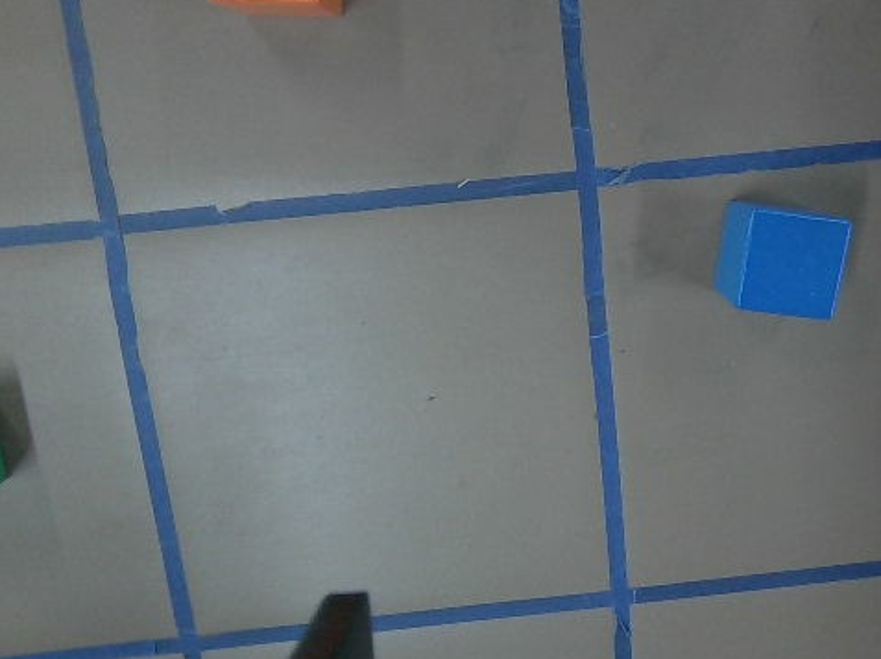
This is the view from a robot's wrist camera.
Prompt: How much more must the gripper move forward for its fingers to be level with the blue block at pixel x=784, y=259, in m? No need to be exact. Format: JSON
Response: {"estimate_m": 0.26}

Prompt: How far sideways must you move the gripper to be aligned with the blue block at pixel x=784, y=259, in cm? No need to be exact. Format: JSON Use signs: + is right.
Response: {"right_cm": 9}

